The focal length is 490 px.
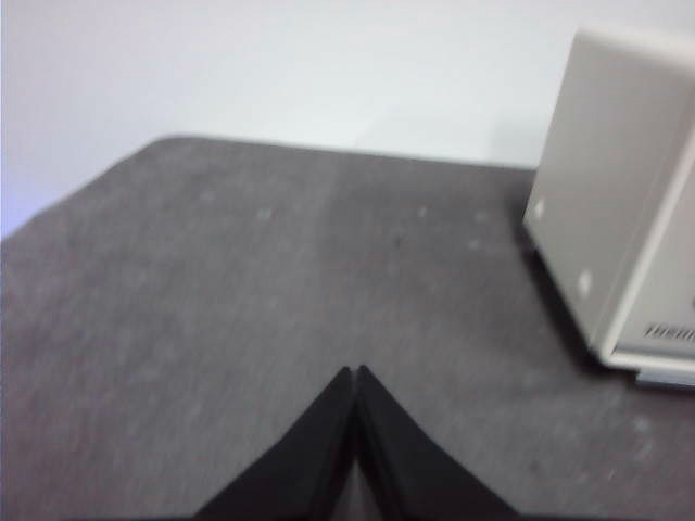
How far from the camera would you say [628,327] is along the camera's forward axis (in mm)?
294

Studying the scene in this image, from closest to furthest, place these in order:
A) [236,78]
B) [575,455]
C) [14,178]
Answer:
1. [575,455]
2. [236,78]
3. [14,178]

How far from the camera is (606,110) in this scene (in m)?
0.319

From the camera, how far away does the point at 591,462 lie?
0.896ft

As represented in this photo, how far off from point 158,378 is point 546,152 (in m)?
0.353

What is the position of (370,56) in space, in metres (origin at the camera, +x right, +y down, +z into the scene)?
(0.020, -0.269, 0.650)

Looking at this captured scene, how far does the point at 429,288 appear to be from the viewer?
414 millimetres

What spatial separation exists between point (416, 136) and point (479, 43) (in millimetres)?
141

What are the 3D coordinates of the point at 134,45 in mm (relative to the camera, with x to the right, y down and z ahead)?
(-289, -282, 646)

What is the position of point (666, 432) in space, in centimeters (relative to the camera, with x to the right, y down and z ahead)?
(18.6, 10.3, 29.6)

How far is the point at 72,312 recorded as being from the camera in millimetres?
349

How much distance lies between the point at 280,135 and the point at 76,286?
39.7 cm

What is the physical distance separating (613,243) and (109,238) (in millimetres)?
402

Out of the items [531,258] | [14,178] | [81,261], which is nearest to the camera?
[81,261]

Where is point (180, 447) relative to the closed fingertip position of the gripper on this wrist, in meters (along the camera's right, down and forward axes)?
(-0.093, 0.068, 0.137)

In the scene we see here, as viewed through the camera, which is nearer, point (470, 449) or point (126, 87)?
point (470, 449)

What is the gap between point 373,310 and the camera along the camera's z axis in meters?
0.379

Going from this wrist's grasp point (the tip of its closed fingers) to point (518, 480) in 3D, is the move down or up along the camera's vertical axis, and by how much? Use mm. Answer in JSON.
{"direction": "down", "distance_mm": 85}

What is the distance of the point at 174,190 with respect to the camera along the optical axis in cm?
54.4

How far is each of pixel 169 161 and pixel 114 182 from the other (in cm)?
9.0

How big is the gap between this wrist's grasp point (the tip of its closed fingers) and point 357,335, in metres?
0.229

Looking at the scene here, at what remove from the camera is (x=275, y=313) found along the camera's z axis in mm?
366

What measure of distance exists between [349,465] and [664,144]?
24.0 centimetres

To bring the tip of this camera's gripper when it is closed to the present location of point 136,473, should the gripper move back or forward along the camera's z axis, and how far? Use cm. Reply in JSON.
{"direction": "forward", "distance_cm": 12.2}

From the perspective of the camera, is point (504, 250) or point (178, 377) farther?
point (504, 250)

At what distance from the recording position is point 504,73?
659 millimetres

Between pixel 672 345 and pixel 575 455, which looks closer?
pixel 575 455
